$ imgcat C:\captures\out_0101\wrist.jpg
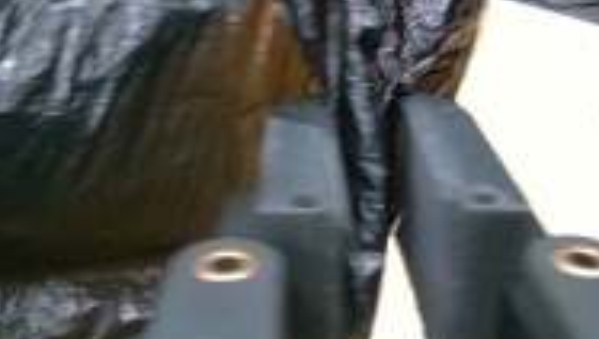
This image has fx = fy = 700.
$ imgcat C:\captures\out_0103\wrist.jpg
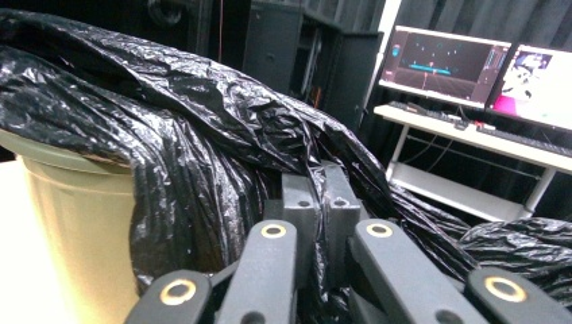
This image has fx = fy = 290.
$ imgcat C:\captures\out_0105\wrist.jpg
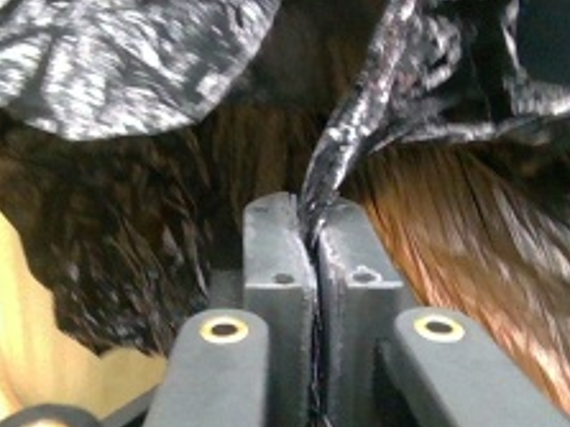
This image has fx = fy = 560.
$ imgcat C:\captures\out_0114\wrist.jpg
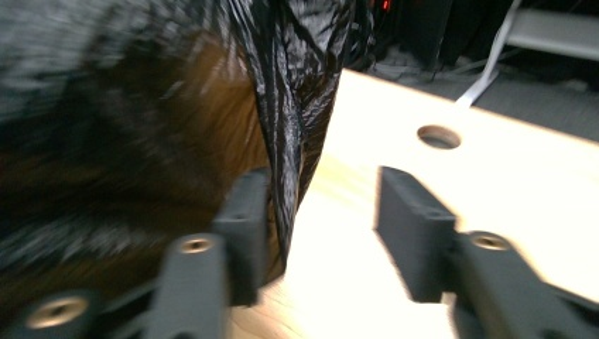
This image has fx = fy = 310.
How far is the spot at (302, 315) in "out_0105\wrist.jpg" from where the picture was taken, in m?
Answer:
~0.079 meters.
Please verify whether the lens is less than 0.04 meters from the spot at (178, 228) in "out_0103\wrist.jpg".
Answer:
No.
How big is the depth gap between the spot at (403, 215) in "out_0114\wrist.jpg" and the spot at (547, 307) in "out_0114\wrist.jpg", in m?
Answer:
~0.031 meters.
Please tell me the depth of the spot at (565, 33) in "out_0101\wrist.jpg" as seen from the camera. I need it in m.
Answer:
~0.460 meters.
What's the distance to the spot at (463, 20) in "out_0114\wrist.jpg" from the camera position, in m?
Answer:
~1.678 meters.
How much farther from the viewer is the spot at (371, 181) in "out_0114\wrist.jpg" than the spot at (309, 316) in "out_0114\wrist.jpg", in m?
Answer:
~0.092 meters.
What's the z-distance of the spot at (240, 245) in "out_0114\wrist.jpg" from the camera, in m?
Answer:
~0.069 meters.
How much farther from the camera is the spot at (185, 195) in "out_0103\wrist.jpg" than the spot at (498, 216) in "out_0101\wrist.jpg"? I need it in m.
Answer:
0.026 meters.
